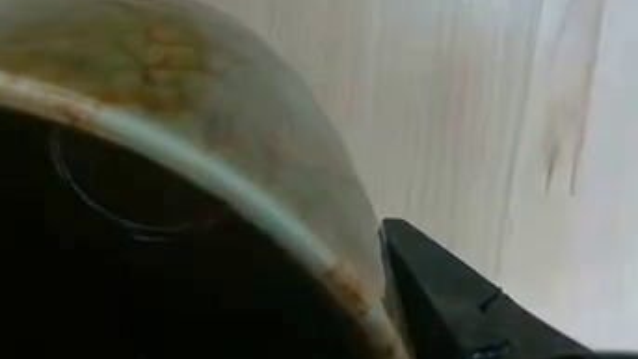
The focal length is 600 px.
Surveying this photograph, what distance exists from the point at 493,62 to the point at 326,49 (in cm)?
6.9

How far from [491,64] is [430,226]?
0.243 ft

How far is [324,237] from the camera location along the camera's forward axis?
66 mm

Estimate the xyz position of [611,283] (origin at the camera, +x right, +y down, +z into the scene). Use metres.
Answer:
(0.129, 0.046, 0.278)

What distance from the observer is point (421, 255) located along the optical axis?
0.090 meters

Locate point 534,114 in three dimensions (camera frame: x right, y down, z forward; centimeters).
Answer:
(9.0, -2.8, 25.7)

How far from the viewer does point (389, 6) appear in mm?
244

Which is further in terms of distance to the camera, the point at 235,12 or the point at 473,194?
the point at 473,194

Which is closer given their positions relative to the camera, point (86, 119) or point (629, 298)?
point (86, 119)

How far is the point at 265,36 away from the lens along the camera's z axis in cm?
24.6

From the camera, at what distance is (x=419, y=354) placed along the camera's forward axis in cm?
7.9

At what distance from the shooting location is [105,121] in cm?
5.7

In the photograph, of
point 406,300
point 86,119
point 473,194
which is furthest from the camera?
point 473,194

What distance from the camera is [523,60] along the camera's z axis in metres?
0.251

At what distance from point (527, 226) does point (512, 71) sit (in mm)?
68

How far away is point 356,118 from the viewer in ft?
0.842

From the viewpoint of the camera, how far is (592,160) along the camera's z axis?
10.34 inches

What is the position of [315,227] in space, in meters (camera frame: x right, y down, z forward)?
(0.000, 0.005, 0.065)

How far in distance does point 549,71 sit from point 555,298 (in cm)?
10.2

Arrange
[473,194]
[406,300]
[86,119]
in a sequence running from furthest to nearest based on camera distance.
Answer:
[473,194] > [406,300] > [86,119]

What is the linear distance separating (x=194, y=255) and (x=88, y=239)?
1.16 inches

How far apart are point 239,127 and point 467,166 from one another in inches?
7.99
